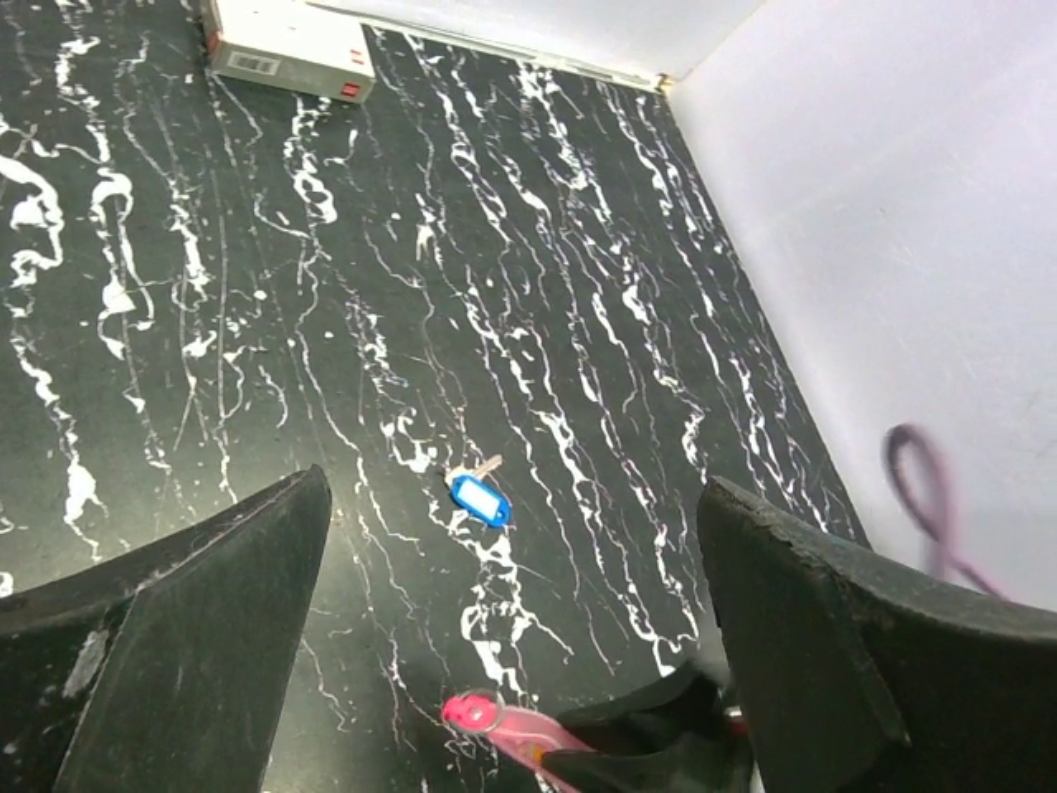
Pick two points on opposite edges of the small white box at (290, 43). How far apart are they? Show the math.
Physical size ≈ 11.7 cm
Edge pixels: (203, 25), (371, 61)
Apparent size = √((371 − 203)² + (61 − 25)²) = 172 px
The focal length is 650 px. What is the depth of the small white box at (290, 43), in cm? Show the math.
Depth = focal length × physical size / apparent size = 650 × 11.7 / 172 = 44.2 cm
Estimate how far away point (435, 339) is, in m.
0.478
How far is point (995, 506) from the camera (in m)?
0.684
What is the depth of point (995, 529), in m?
0.688
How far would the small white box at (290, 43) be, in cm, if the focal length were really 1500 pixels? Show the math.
Depth = focal length × physical size / apparent size = 1500 × 11.7 / 172 = 102.0 cm
